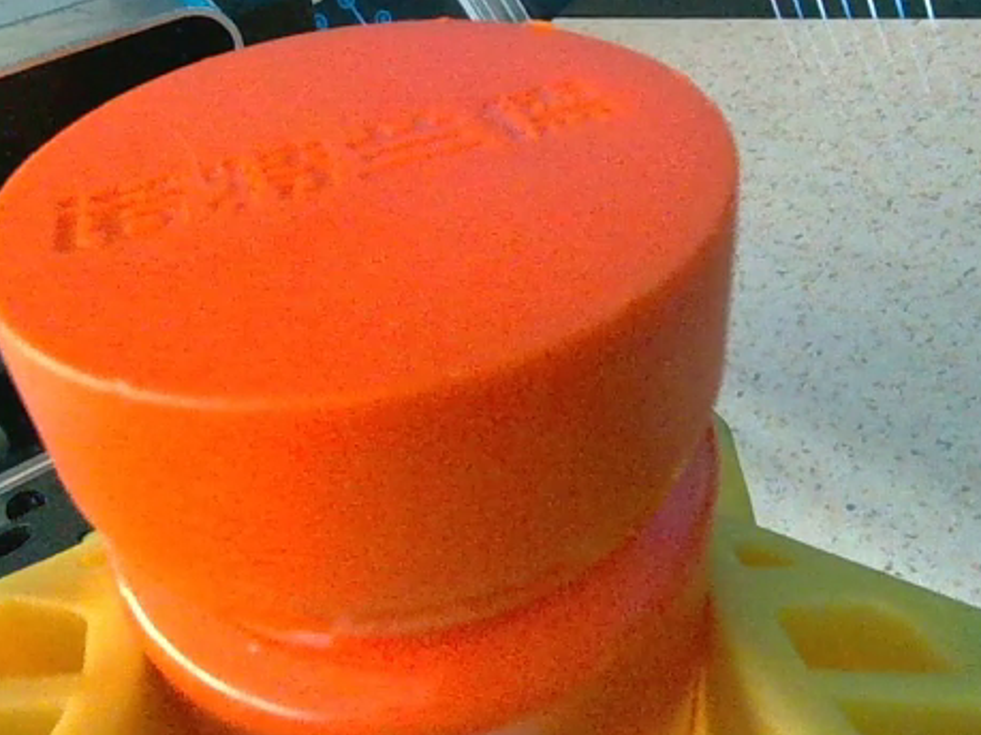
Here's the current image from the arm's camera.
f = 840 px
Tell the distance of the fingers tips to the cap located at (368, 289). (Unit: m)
Around 0.055m

